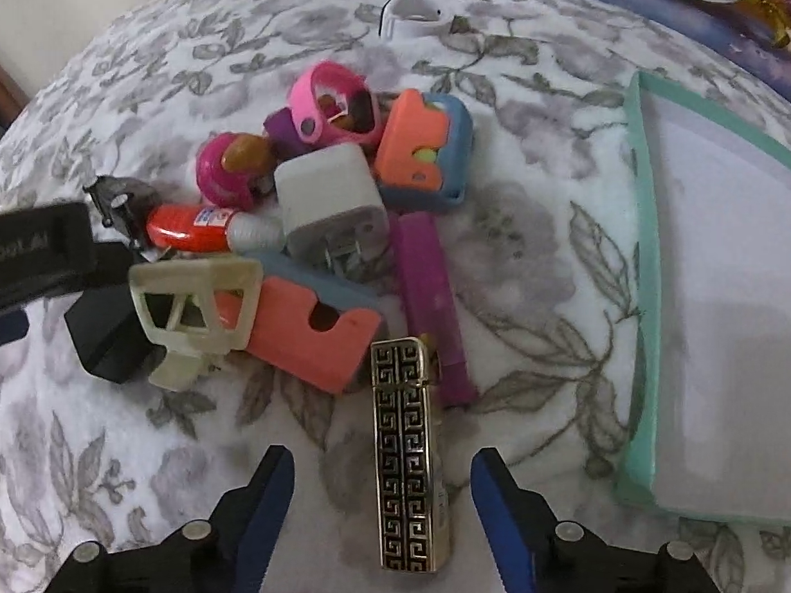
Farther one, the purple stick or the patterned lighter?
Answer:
The purple stick
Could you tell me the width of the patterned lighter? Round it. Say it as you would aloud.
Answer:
Two centimetres
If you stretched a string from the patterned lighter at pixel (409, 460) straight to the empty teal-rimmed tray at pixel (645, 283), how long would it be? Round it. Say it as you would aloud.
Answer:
Twelve centimetres
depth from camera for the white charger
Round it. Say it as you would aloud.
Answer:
Fifteen centimetres
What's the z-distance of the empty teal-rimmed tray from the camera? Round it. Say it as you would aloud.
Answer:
Thirteen centimetres
